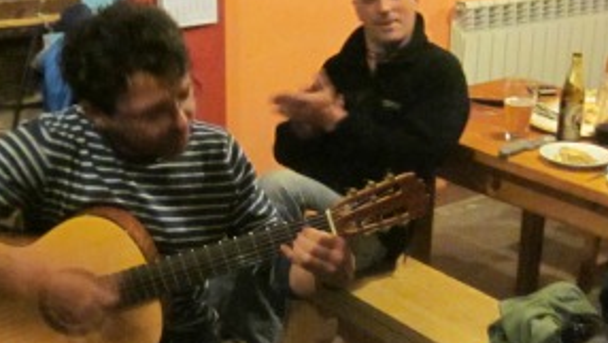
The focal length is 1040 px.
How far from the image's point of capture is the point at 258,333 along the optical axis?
2.54 meters

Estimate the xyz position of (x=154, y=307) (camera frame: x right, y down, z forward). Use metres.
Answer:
(-0.26, 0.24, 1.81)

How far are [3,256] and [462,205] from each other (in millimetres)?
2707

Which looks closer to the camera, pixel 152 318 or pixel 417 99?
pixel 152 318

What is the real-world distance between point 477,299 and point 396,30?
2.30 ft

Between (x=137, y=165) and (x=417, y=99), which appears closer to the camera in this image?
(x=137, y=165)

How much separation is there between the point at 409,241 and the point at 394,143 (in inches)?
14.2

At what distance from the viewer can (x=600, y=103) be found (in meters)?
2.84

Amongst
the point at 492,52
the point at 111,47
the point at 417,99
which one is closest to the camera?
the point at 111,47

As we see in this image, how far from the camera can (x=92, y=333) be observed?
1.80 metres

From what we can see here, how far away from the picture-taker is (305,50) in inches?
145

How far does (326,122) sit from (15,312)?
1006 millimetres

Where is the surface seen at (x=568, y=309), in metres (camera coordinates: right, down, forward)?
(0.52, 0.27, 2.02)

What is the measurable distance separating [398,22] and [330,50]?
1.18 meters

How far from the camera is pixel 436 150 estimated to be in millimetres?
2548

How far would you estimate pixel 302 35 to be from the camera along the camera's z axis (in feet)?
12.0

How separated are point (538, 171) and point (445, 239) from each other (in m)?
1.41

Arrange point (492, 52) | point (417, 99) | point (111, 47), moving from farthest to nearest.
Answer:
point (492, 52)
point (417, 99)
point (111, 47)

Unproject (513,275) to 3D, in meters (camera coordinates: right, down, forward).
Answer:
(0.72, 0.36, 3.57)

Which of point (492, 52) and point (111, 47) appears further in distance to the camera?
point (492, 52)

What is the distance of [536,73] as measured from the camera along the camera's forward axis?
4.24m

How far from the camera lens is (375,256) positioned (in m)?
2.53

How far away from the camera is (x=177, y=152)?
1.87 metres
